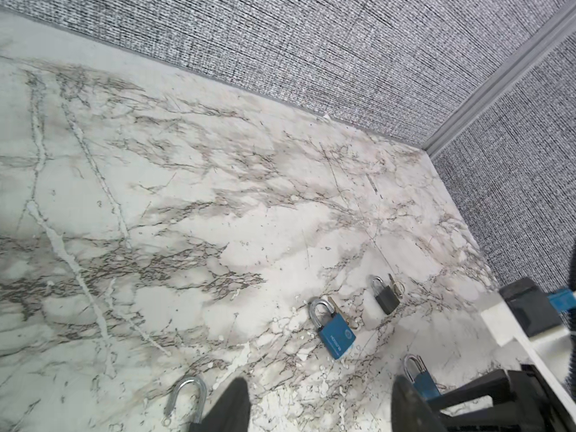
Prompt: A hand reaching in from which edge of the photo is less likely to knock the small dark padlock at (388, 292), right or left?
Response: left

Prompt: Is a rightward sweep from the image centre the one that risks meeting the small dark padlock at (388, 292)?
Response: yes

